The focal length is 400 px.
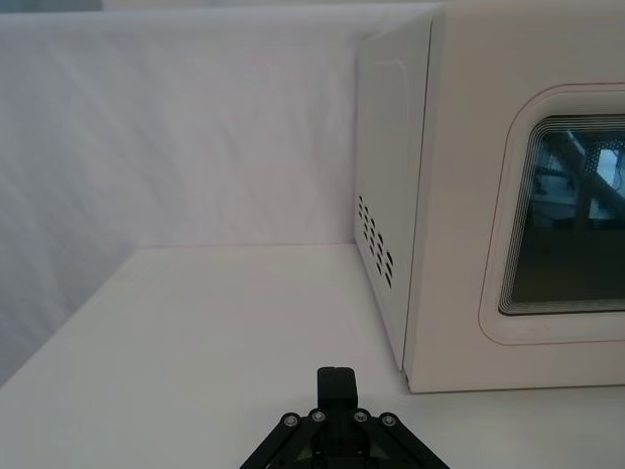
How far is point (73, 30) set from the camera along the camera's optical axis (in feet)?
1.458

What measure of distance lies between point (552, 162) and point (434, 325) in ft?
0.381

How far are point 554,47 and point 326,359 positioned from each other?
0.263 metres

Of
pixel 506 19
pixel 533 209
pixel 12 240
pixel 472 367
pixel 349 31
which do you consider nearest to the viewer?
pixel 506 19

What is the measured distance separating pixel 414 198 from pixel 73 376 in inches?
11.71

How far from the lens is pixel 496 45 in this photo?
7.44 inches

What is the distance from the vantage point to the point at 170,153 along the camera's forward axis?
1.655 ft

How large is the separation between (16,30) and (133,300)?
0.330 metres

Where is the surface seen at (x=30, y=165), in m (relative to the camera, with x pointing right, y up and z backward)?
(-0.358, 0.087, -0.503)

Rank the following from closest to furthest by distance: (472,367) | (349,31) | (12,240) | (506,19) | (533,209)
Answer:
1. (506,19)
2. (533,209)
3. (472,367)
4. (349,31)
5. (12,240)

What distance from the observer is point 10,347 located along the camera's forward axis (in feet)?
2.001

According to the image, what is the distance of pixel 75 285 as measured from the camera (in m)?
0.572

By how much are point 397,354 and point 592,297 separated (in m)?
0.133

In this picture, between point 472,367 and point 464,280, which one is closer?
point 464,280

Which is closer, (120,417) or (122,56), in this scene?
(120,417)

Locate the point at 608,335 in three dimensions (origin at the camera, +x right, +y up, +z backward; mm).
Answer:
(195, -66, -261)

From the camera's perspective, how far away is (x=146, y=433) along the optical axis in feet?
0.873

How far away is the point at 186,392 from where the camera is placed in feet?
0.987

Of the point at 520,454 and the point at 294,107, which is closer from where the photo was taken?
the point at 520,454

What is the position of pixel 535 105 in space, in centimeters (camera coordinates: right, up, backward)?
(11.3, 6.5, -20.1)

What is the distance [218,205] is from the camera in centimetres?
53.4

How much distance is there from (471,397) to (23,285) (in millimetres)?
603

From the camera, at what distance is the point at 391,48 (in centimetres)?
28.9
